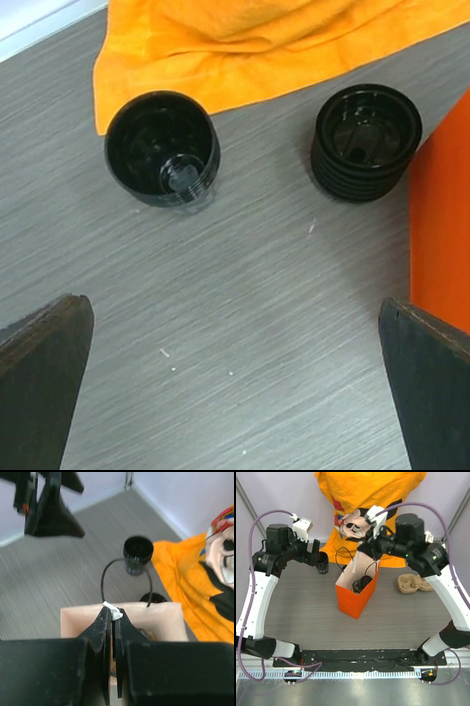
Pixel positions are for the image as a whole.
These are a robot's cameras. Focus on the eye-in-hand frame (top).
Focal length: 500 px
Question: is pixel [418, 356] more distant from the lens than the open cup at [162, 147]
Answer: no

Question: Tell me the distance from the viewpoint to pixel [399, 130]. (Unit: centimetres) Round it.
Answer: 44

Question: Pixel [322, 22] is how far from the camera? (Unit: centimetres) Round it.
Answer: 48

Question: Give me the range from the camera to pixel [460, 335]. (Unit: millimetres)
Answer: 109

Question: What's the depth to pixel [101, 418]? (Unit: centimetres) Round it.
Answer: 48

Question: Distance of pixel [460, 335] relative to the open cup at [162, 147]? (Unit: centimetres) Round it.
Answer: 39

